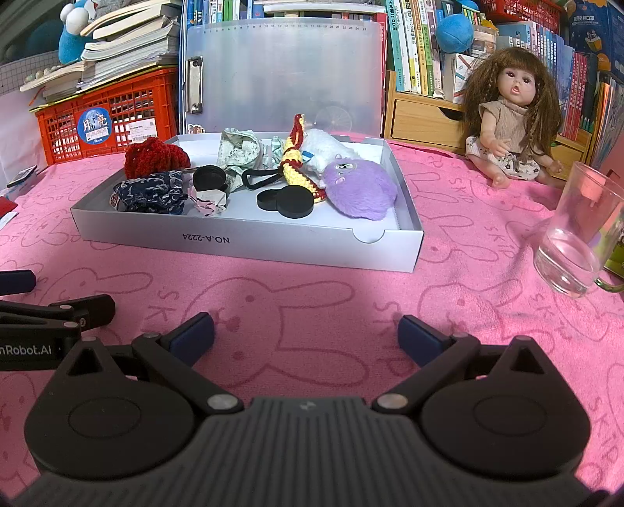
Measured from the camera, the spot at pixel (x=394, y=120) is 448 mm away.
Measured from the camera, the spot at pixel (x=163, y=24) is 325 mm away.
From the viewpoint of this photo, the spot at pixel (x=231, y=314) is 165 mm away.
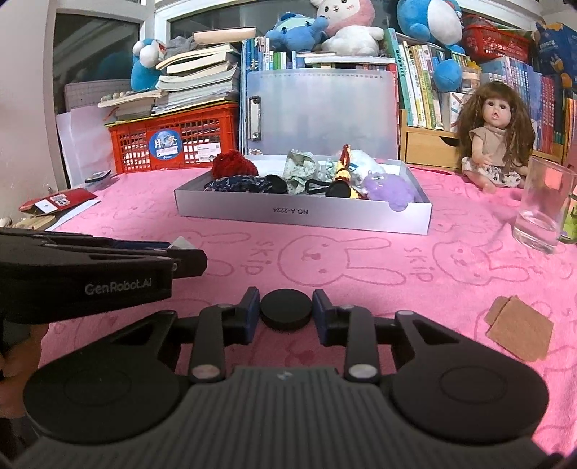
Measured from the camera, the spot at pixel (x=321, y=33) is 564 mm away.
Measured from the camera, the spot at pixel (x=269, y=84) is 517 mm away.
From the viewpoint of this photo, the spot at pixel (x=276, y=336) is 149 mm away.
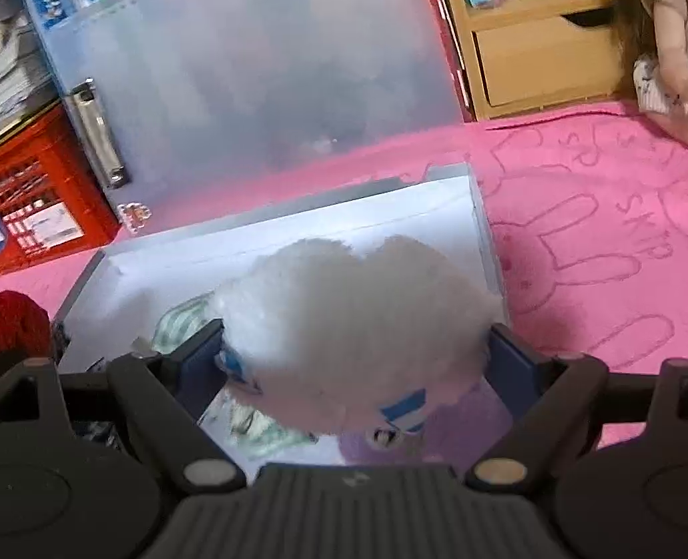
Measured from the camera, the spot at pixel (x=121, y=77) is 369 mm away.
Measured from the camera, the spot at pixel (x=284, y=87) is 382 mm away.
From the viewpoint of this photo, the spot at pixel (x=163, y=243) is 364 mm away.
